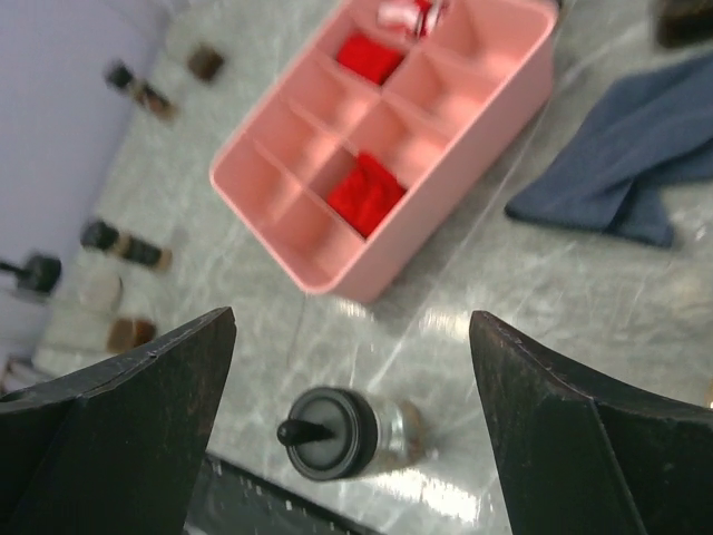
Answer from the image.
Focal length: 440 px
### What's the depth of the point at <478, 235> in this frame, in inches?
15.8 in.

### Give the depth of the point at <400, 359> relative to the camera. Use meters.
0.399 m.

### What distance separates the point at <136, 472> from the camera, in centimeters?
8.7 cm.

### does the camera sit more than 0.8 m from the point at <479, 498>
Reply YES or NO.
NO.

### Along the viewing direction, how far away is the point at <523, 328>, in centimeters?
35.7 cm.

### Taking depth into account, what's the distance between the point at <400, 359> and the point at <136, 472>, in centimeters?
32.4 cm.

